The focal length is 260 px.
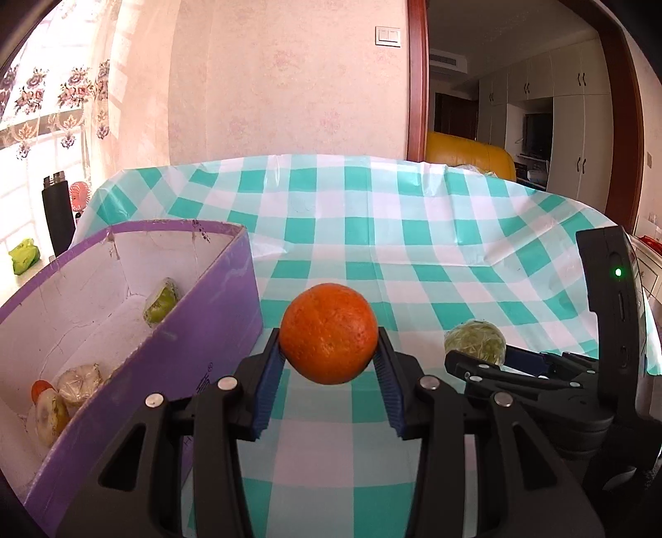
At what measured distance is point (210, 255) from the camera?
26.3 centimetres

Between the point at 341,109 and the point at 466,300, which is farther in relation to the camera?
the point at 341,109

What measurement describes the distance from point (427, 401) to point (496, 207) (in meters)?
0.557

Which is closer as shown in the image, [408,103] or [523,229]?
[523,229]

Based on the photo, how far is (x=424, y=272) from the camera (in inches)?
15.84

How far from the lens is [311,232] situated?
482 mm

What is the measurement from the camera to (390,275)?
1.294 feet

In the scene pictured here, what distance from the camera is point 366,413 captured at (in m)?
0.189

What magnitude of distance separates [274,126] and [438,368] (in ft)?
3.007

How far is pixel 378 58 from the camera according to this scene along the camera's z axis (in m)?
0.640

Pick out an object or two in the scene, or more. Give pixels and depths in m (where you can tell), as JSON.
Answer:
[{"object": "green bag", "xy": [25, 255]}, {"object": "table", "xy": [393, 232], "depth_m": 0.477}, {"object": "open purple box", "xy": [215, 290], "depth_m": 0.165}, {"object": "dark bottle", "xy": [58, 215]}, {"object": "yellow sofa", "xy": [468, 149], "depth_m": 1.260}]

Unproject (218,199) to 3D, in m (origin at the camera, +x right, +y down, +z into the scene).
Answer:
(-0.227, -0.148, 0.466)

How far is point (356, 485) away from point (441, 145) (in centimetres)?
159.4

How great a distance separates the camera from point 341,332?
0.100 metres

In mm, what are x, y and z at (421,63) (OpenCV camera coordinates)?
(313, -720, 615)

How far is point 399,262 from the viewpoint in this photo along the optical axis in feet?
1.410

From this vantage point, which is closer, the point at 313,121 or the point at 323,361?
the point at 323,361

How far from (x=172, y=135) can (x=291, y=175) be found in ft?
1.774
